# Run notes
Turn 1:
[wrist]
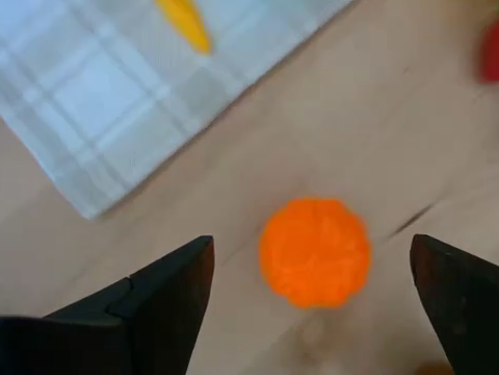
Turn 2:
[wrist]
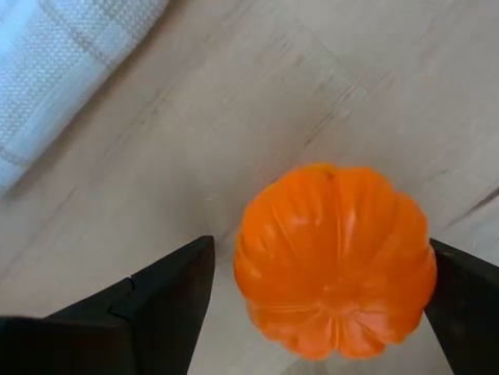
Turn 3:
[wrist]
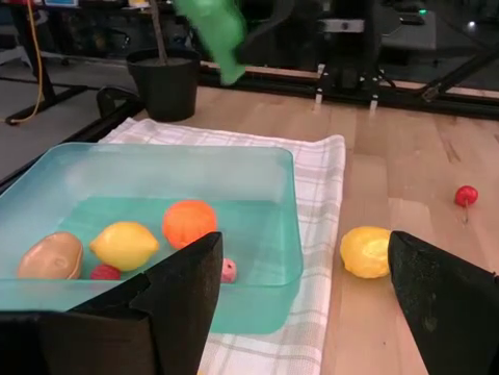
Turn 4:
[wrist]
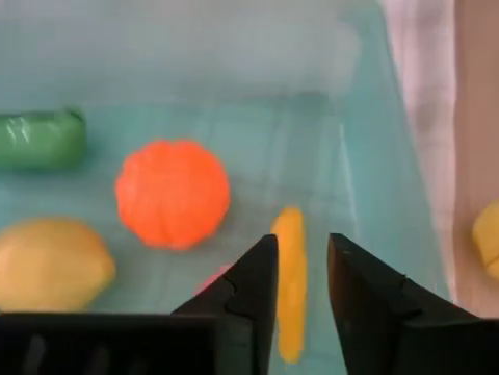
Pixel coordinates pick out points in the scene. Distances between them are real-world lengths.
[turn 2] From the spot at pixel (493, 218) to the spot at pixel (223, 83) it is 89 millimeters.
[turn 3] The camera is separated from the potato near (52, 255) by 274 millimeters.
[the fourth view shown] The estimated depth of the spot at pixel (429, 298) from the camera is 61 millimeters.
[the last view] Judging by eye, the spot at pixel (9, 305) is 139 millimeters from the camera.
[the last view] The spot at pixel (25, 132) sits 173 millimeters from the camera.
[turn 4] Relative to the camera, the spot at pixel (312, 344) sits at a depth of 151 millimeters.
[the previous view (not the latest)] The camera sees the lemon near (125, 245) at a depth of 290 millimeters.
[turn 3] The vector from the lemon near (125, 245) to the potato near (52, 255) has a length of 53 millimeters.
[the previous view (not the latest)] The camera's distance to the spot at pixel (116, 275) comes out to 283 millimeters.
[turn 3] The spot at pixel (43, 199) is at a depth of 350 millimeters.
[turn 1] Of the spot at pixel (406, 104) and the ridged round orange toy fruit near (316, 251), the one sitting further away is the spot at pixel (406, 104).
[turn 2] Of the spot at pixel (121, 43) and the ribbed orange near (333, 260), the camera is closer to the ribbed orange near (333, 260).
